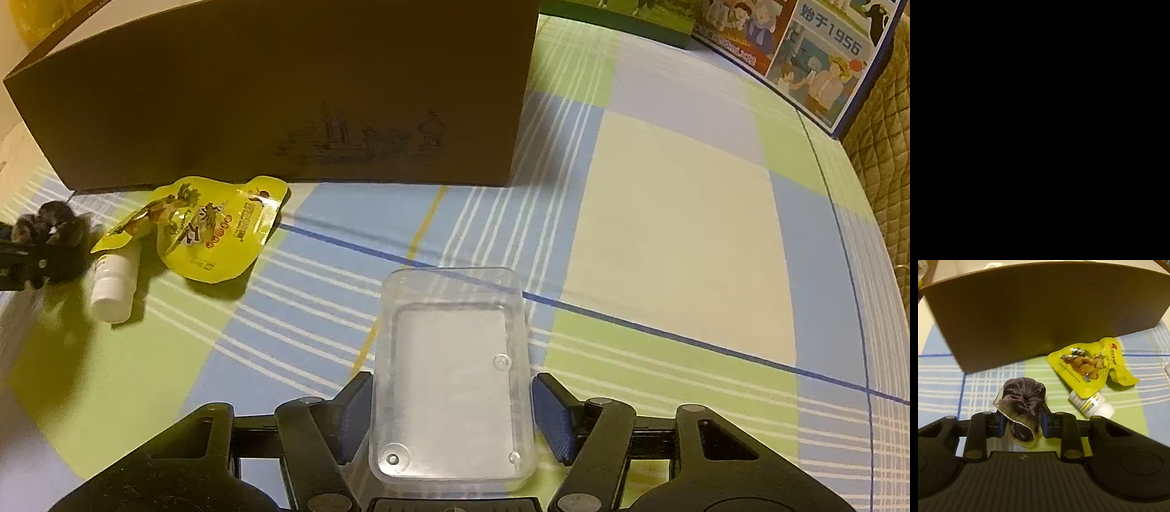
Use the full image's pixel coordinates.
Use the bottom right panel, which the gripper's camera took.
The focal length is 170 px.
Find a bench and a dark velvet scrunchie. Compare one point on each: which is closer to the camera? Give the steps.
Bench: at (937, 384), depth ~ 18.5 cm
Dark velvet scrunchie: at (1022, 402), depth ~ 12.6 cm
Compare the depths: 12.6 < 18.5
Closer to the camera: dark velvet scrunchie
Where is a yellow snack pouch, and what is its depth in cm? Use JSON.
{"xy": [1092, 366], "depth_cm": 17.1}
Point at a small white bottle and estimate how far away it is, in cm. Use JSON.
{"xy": [1092, 407], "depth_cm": 14.8}
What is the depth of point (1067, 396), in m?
0.180
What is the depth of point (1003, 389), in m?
0.135
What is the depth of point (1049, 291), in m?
0.125
